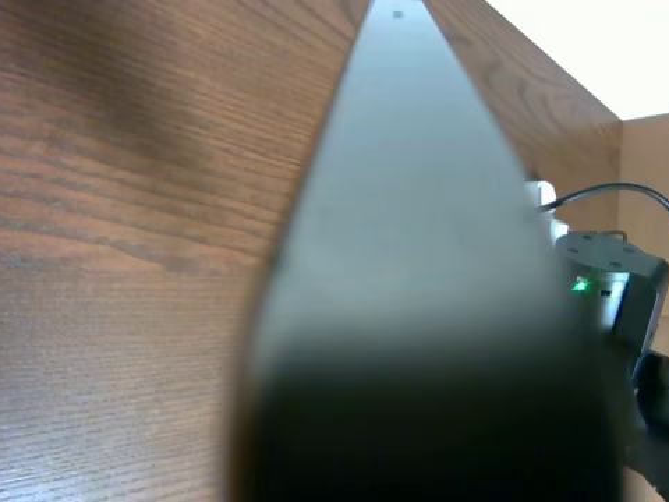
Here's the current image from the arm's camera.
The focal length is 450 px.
Q1. Does the point at (88, 117) sit beyond the 490 mm mark from the camera?
A1. no

Q2. Which of the point at (22, 439) and the point at (237, 324) is at the front, depth-wise?
A2. point at (22, 439)

Q3. is the point at (225, 294) behind the point at (17, 202) depth-wise
A3. yes

Q4. Taking 400 mm as the threshold, is the point at (50, 368) beyond it from the camera?
A4. no

Q5. How far is the point at (632, 43) from me, looking through this camera, in millimeters? Leave out the unit.
A5. 637

Q6. What's the distance between the point at (632, 43) and the point at (22, 439), in millimeters? Leave out the unit.
A6. 834

